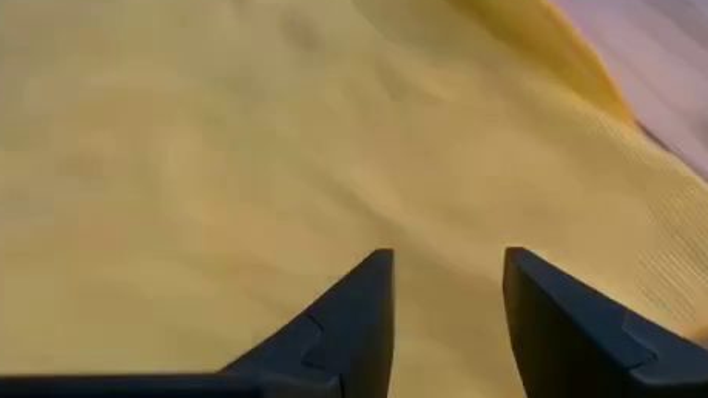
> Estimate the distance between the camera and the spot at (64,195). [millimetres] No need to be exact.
~188 millimetres
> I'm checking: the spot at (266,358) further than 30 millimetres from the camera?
yes
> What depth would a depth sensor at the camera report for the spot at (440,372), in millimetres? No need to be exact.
~139 millimetres
